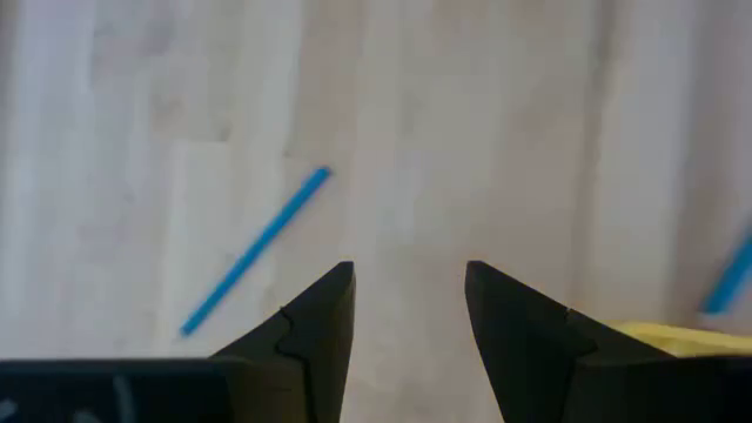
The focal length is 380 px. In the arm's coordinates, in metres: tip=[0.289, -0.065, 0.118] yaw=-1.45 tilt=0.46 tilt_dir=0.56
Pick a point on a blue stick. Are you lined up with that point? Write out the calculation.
Blue stick: at (322, 174)
Where the gripper would land: (440, 258)
Error right in the picture ≈ -0.080 m
Error up in the picture ≈ 0.057 m
Picture right, in the arm's axes = (cos(yaw), sin(yaw)) = (cos(-1.45), sin(-1.45)) = (0.121, -0.993)
Picture up, in the arm's axes = (-sin(yaw), cos(yaw)) = (0.993, 0.121)
Move = error right * picture right + error up * picture up = -0.080 * (0.121, -0.993) + 0.057 * (0.993, 0.121) = (0.047, 0.086) m
Target = tip + move = (0.289, -0.065) + (0.047, 0.086) = (0.336, 0.021) m
Distance to move = sqrt(0.047^2 + 0.086^2) = 0.098 m
Lined up (within 0.02 m)? 0.098 >= 0.02, so no
